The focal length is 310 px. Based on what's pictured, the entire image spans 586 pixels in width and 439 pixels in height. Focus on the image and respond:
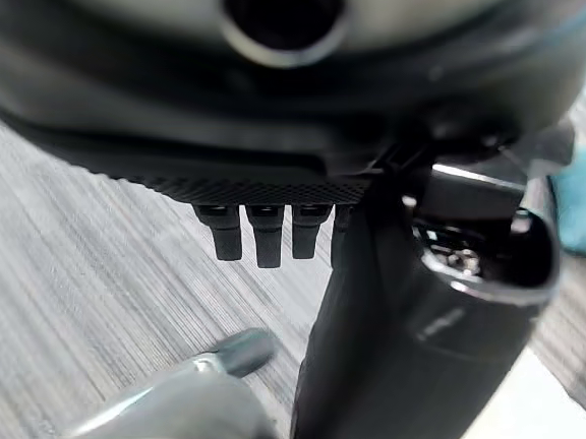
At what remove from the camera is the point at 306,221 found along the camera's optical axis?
135 millimetres

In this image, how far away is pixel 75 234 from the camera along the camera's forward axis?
1.861 ft

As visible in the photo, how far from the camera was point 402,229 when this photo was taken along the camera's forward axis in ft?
0.207

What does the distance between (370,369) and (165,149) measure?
0.219ft

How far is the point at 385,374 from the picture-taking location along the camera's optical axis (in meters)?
0.069

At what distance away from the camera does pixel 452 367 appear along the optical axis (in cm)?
6.2

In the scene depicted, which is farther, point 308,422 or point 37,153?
point 37,153

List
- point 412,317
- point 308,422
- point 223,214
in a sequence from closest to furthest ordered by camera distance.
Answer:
point 412,317 < point 308,422 < point 223,214

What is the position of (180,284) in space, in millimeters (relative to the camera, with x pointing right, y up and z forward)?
(-206, -119, 565)

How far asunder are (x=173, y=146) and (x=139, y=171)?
12 millimetres

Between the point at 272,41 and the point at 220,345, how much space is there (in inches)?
22.43

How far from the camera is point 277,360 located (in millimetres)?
550

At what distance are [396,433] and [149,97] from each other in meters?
0.091

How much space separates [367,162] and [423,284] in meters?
0.028

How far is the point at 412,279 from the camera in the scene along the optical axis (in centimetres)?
6.1

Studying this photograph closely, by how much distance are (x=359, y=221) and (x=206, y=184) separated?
0.039 meters

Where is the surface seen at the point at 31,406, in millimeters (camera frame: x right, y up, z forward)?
(-413, -296, 473)

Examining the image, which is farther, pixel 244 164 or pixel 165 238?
pixel 165 238

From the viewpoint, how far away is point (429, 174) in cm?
6.1

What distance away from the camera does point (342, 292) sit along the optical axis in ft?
0.256

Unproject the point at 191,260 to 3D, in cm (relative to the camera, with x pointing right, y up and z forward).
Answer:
(-19.0, -7.8, 58.1)

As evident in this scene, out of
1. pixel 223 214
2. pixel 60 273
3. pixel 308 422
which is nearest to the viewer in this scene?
pixel 308 422

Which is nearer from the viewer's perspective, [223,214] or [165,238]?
[223,214]
